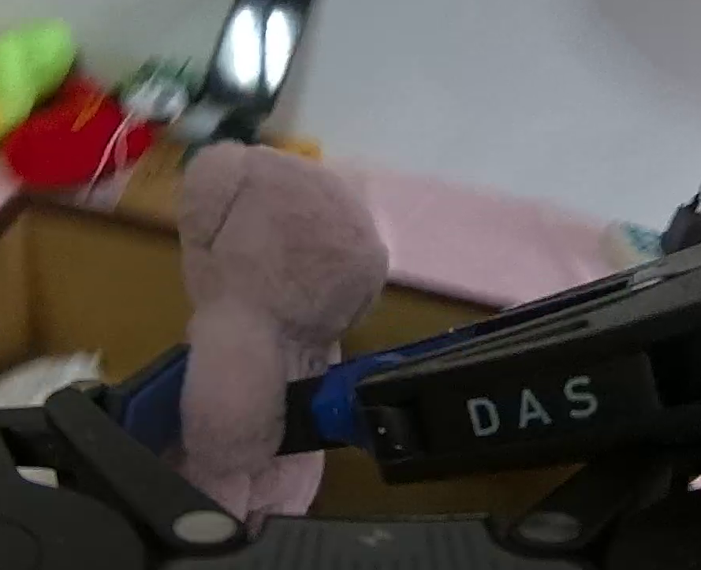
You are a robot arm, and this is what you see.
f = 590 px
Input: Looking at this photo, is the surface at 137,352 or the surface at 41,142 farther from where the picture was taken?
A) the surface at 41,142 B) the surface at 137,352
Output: A) the surface at 41,142
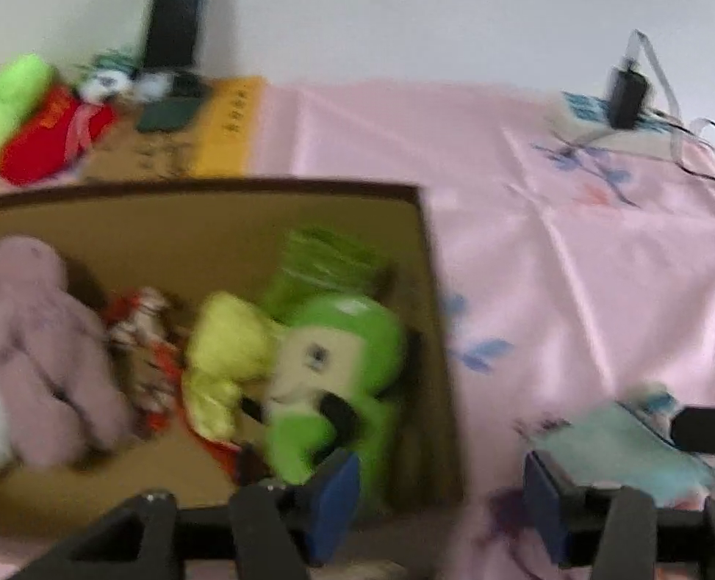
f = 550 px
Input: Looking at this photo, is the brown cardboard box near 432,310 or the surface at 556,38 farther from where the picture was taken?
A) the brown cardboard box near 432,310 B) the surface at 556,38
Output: B) the surface at 556,38
